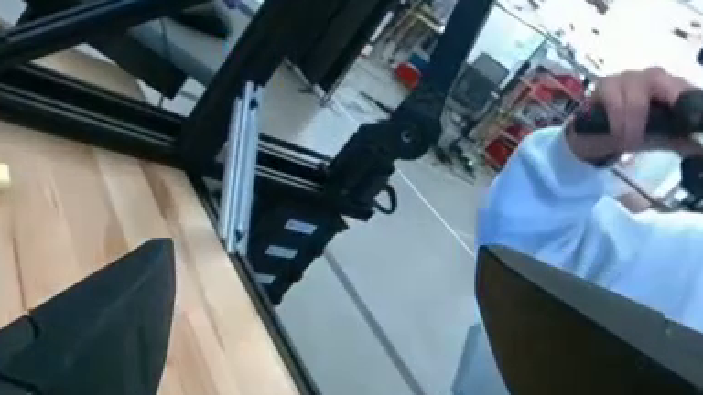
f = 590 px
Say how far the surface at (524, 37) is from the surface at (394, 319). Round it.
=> Measured in 3D, the distance from the surface at (524, 37) to the surface at (394, 319) is 2.7 meters.
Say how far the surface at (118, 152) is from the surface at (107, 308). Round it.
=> Measured in 3D, the distance from the surface at (118, 152) to the surface at (107, 308) is 0.4 meters.
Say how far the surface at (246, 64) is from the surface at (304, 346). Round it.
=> Measured in 3D, the distance from the surface at (246, 64) to the surface at (304, 346) is 1.6 meters.
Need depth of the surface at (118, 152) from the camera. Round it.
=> The image puts the surface at (118, 152) at a depth of 0.5 meters.
